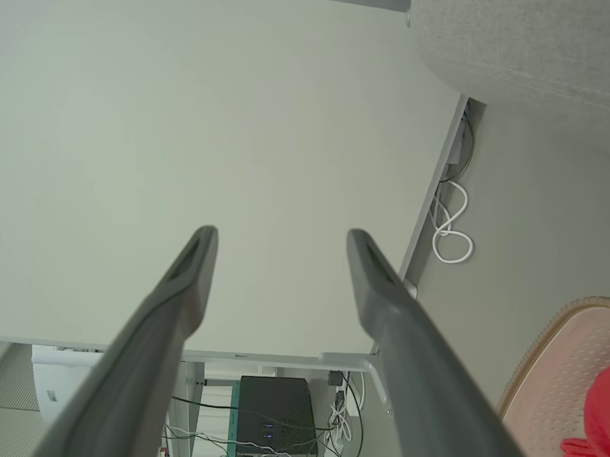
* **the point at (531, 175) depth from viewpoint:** 629 millimeters
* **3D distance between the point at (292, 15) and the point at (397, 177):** 416 millimeters
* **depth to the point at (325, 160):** 757 millimeters
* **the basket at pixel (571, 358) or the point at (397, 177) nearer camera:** the basket at pixel (571, 358)
